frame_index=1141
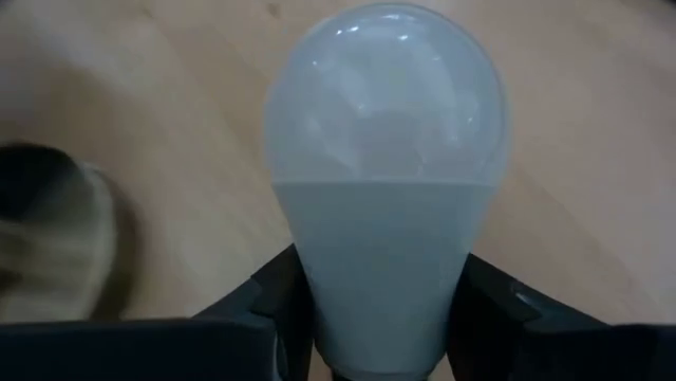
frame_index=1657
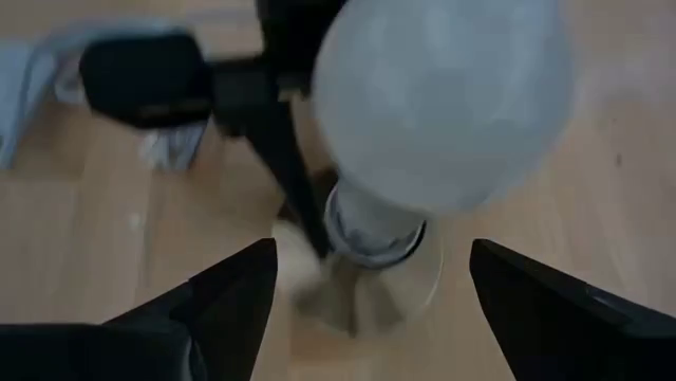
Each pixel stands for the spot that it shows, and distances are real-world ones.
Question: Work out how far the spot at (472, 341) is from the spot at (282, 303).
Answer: 10.6 cm.

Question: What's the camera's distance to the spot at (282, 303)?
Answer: 18.8 cm.

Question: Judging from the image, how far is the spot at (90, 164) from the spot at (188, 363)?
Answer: 20.1 cm.

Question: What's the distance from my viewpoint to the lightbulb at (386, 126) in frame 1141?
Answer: 6.1 cm.

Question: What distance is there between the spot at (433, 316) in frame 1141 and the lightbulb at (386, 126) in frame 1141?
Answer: 4.5 cm.

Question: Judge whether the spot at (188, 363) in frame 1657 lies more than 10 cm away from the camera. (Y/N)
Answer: N.

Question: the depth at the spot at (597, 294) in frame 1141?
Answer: 11.3 cm.

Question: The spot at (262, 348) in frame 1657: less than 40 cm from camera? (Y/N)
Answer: Y.

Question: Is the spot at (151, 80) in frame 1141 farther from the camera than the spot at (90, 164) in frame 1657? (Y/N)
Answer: N.

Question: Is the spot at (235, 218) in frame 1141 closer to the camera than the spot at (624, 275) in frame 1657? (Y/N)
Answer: Y.

